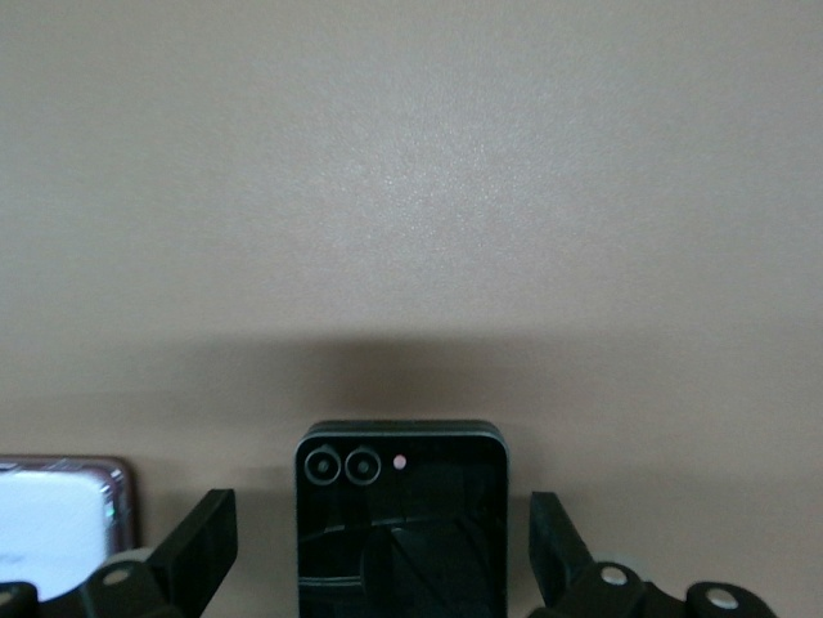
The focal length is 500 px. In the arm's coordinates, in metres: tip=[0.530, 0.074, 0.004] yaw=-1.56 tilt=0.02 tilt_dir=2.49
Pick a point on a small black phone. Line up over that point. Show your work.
Small black phone: pixel (404, 498)
Going straight down, the gripper lands at: (384, 503)
Error right in the image ≈ 0.007 m
Error up in the image ≈ 0.003 m
Image right, in the arm's axes = (cos(yaw), sin(yaw)) = (cos(-1.56), sin(-1.56)) = (0.011, -1.000)
Image up, in the arm's axes = (-sin(yaw), cos(yaw)) = (1.000, 0.011)
Move = error right * image right + error up * image up = 0.007 * (0.011, -1.000) + 0.003 * (1.000, 0.011) = (0.003, -0.007) m
Target = tip + move = (0.530, 0.074) + (0.003, -0.007) = (0.533, 0.067) m
Length of the move = sqrt(0.003^2 + (-0.007)^2) = 0.008 m
Lined up before the move (within 0.02 m)? 0.008 < 0.02, so yes
